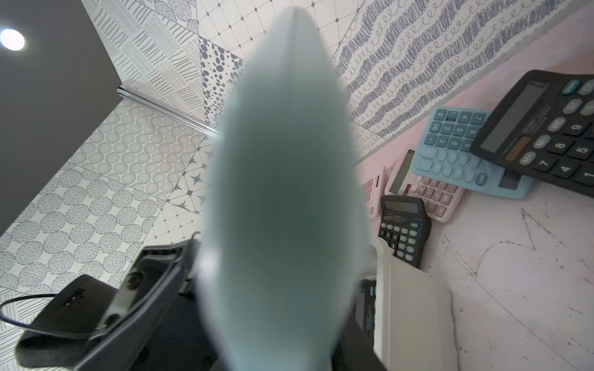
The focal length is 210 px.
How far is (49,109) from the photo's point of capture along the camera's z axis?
641 mm

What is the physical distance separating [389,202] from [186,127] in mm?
830

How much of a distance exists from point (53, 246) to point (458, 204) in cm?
106.1

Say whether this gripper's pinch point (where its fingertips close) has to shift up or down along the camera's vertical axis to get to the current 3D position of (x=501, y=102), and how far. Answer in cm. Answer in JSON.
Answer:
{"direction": "up", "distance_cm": 15.3}

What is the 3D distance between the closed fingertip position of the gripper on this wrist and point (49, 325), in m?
0.21

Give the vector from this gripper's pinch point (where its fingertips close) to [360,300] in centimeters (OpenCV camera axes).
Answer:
(13.0, 16.8, 31.3)

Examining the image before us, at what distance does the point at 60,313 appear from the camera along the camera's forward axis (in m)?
0.16

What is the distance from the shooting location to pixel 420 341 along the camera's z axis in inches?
9.64

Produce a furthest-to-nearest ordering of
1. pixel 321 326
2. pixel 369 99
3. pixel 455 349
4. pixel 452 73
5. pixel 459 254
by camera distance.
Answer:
1. pixel 369 99
2. pixel 452 73
3. pixel 459 254
4. pixel 455 349
5. pixel 321 326

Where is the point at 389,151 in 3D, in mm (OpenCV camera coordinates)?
(274, -80, 595)

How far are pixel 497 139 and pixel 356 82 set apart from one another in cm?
32.8

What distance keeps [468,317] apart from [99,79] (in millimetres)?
1165

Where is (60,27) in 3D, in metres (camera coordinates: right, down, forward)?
(-0.672, -0.413, 0.598)

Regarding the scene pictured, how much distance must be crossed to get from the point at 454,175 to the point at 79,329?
0.46m

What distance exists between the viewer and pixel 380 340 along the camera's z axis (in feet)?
0.72

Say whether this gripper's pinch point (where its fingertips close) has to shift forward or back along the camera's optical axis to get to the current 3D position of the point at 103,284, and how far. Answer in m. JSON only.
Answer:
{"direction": "forward", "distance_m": 0.098}

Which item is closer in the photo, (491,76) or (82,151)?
(491,76)

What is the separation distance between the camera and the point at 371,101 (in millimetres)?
565

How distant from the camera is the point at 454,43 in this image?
1.317 ft

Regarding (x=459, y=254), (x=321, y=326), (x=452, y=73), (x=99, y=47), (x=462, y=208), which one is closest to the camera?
(x=321, y=326)

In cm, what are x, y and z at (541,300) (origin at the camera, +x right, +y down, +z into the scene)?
(26.8, 12.0, 22.5)

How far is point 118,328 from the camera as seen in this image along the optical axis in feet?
0.34

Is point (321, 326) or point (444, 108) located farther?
point (444, 108)

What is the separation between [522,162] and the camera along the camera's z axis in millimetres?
255

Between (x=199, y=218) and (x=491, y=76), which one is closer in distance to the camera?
(x=491, y=76)

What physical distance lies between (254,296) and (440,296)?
1.121 ft

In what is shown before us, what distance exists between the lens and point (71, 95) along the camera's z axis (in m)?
0.68
